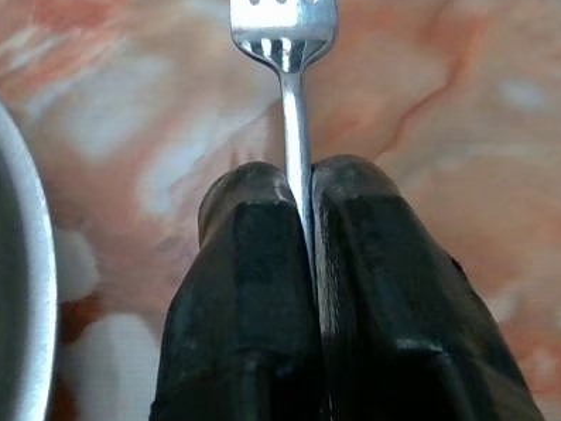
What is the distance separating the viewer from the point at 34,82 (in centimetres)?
15.7

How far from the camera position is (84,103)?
0.503 feet

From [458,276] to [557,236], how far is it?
80 millimetres

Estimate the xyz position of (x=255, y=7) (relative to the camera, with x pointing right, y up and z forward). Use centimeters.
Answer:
(-0.6, 4.7, 13.1)

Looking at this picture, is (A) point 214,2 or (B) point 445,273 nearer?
(B) point 445,273

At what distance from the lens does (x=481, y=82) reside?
16.6 centimetres

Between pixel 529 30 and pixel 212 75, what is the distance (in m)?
0.098

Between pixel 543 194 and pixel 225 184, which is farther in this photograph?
pixel 543 194

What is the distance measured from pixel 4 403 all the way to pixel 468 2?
17.3cm

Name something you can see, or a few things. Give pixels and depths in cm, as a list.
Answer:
- silver fork (284,3): 13.2 cm

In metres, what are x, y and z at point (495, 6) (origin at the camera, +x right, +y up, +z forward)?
(0.067, 0.065, 0.185)

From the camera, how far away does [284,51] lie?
130mm

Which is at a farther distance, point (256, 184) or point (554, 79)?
point (554, 79)

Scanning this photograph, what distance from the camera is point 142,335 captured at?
0.396 ft

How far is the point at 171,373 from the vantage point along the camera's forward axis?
66 mm

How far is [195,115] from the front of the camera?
15.3cm

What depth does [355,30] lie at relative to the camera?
175 mm

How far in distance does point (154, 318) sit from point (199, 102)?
6.3 cm
